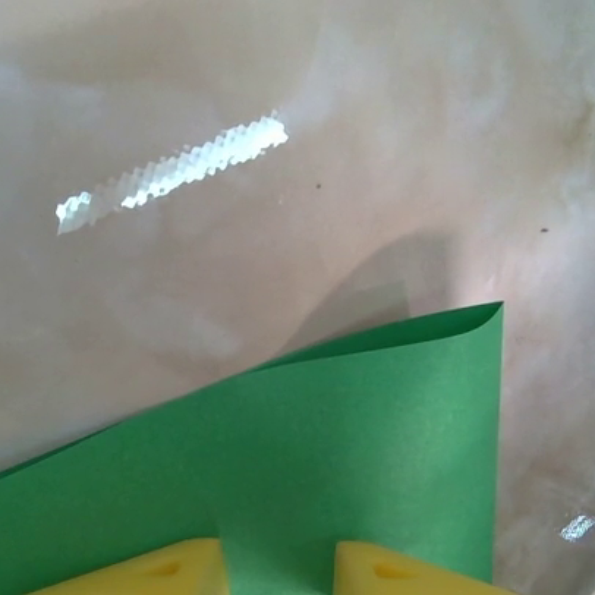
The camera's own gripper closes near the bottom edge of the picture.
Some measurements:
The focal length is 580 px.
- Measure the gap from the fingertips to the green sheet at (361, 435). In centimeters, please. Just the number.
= 2.5
